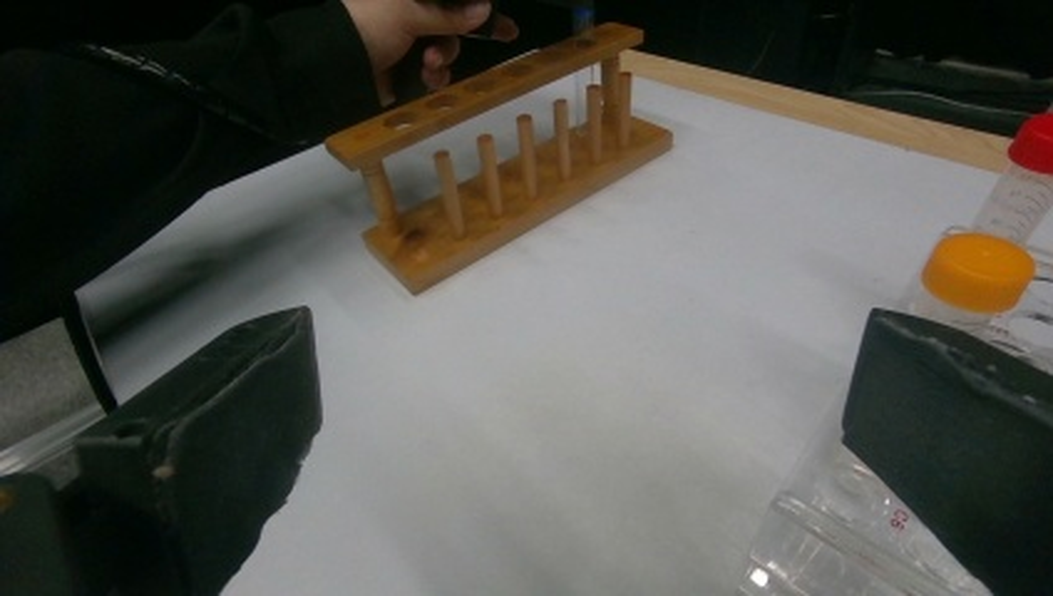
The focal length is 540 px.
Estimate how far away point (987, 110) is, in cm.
155.2
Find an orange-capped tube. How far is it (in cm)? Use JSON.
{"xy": [977, 281], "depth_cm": 13.3}
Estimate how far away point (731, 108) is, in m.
0.466
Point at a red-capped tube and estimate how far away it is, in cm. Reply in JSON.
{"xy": [1026, 155], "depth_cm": 16.9}
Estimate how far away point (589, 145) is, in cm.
38.5
